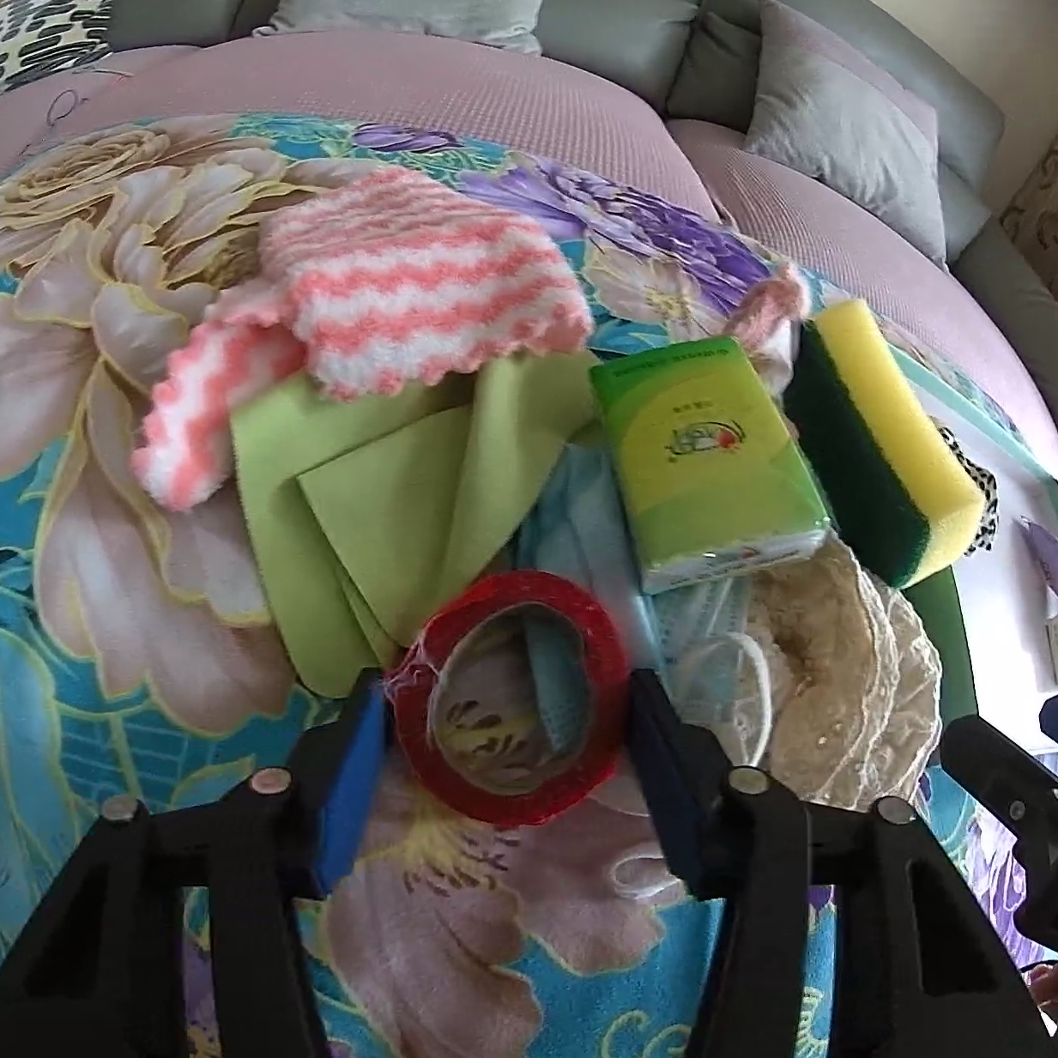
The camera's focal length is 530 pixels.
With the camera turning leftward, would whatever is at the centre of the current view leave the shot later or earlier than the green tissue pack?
later

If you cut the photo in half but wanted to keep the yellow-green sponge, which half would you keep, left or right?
right

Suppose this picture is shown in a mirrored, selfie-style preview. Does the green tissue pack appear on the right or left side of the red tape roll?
left

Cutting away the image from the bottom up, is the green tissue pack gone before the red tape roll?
no

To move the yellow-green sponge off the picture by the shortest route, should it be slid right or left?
right

